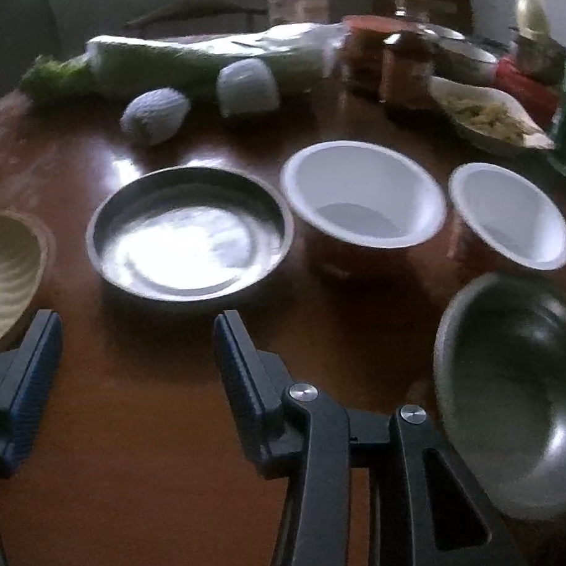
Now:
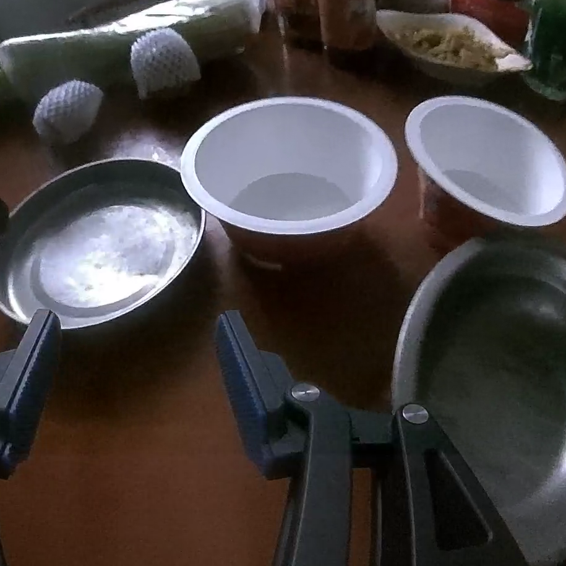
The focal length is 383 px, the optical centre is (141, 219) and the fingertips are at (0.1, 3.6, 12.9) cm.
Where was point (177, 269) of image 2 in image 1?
[262, 266]
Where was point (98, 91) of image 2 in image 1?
[186, 102]
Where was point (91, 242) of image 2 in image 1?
[182, 233]
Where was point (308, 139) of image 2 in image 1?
[374, 178]
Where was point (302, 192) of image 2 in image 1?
[366, 220]
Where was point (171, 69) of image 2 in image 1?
[255, 97]
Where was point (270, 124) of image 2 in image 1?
[348, 161]
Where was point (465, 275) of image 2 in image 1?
[482, 301]
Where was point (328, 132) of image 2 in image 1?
[390, 176]
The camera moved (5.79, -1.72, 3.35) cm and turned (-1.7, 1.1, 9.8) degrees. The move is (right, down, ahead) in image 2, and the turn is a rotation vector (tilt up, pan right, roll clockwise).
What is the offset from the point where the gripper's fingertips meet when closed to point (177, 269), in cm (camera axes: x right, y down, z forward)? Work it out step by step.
Match in image 1: (262, 266)
Lens distortion: small
Corrected for the turn = (262, 266) rotated by (1.7, -1.1, -9.8) degrees = (259, 234)
Parallax in x = 259 − 177 = 82 px
Pixels from centre = 259 − 141 = 118 px
Depth = (focal length × move right − pixels from centre × move ahead) / parallax = (383 × 5.79 − 118 × 3.35) / 82 = (2217.57 − 395.3) / 82 = 1822.27 / 82 = 22.2 cm
Right of the camera = (x − centre x) × depth / focal length = (177 − 141) × 22.2 / 383 = 2.1 cm
Down from the camera = (y − centre y) × depth / focal length = (269 − 219) × 22.2 / 383 = 2.9 cm
From the fingertips = (right, down, depth) − fingertips = (2.1, 2.9, 22.2) − (0.1, 3.6, 12.9) = (2.0, -0.7, 9.3) cm
Is that point where the fingertips would close? no
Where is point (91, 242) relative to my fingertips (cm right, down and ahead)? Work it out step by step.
Match in image 1: (182, 233)
Lens distortion: small
Corrected for the turn = (182, 233) rotated by (1.7, -1.1, -9.8) degrees = (175, 215)
Parallax in x = 175 − 91 = 84 px
Pixels from centre = 175 − 141 = 34 px
Depth = (focal length × move right − pixels from centre × move ahead) / parallax = (383 × 5.79 − 34 × 3.35) / 84 = (2217.57 − 113.9) / 84 = 2103.67 / 84 = 25.0 cm
Right of the camera = (x − centre x) × depth / focal length = (91 − 141) × 25.0 / 383 = -3.3 cm
Down from the camera = (y − centre y) × depth / focal length = (242 − 219) × 25.0 / 383 = 1.5 cm
From the fingertips = (right, down, depth) − fingertips = (-3.3, 1.5, 25.0) − (0.1, 3.6, 12.9) = (-3.4, -2.1, 12.1) cm
Is that point where the fingertips would close? no
